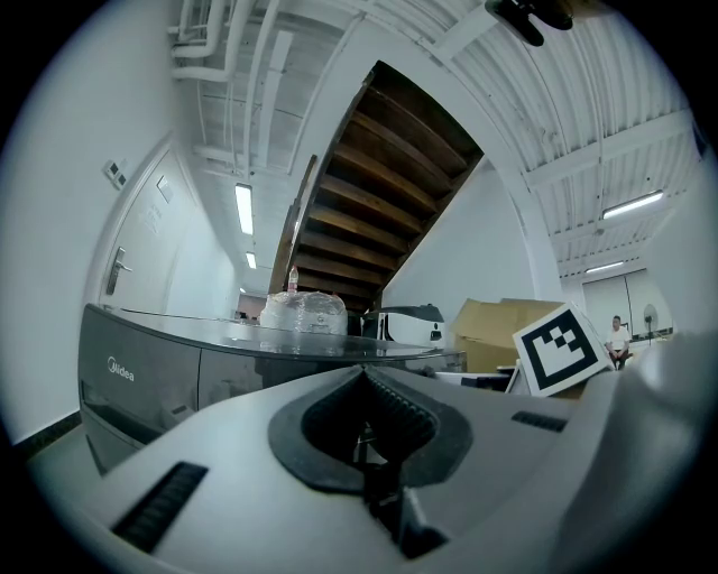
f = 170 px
Of the pair the spot at column 244, row 191 and the spot at column 300, row 155, the one farther out is the spot at column 244, row 191.
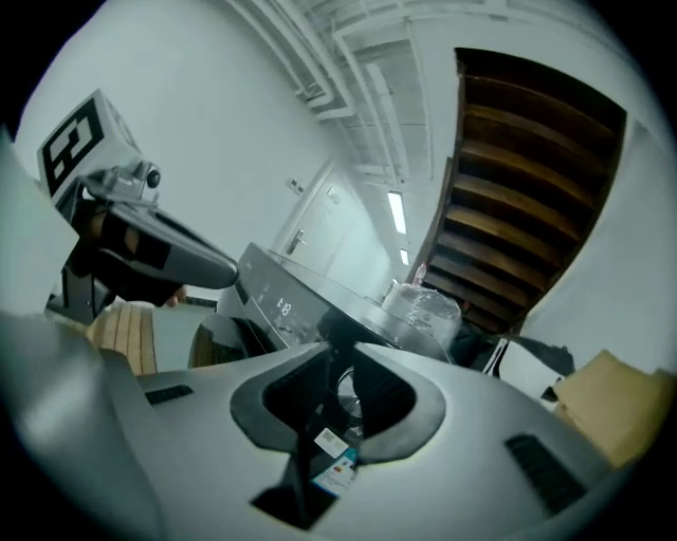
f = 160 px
Of the pair the spot at column 463, row 256 and the spot at column 363, row 150, the one farther out is the spot at column 363, row 150.
